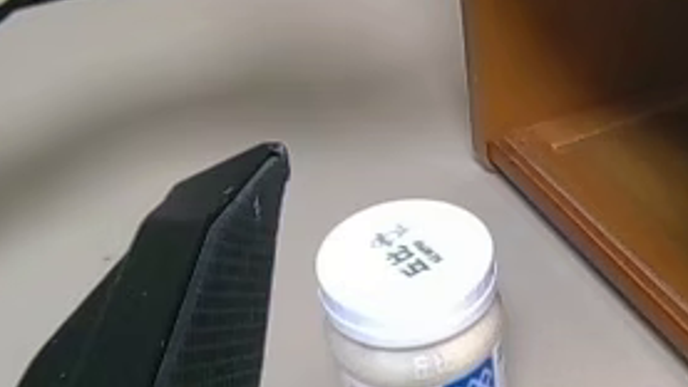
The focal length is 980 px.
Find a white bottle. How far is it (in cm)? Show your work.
Pixel: (408, 271)
Edge pixels: (331, 342), (500, 334)
Size in the image = √((500 - 331)² + (342 - 334)²) = 169 px
Real size ≈ 4.6 cm
Depth = focal length · real size / size in the image = 980 · 4.6 / 169 = 26.7 cm
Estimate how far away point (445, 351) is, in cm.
26.4
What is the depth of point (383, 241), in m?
0.276
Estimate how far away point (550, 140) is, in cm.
42.5
